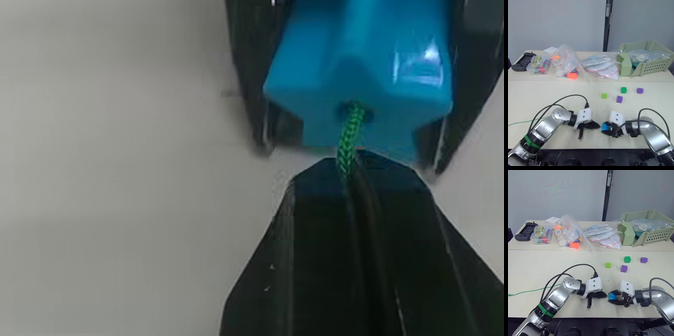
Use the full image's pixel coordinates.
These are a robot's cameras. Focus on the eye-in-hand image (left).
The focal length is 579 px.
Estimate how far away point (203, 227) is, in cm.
11.0
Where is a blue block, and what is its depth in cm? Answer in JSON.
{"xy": [361, 69], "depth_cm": 9.5}
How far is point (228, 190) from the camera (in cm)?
11.4
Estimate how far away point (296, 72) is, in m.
0.103
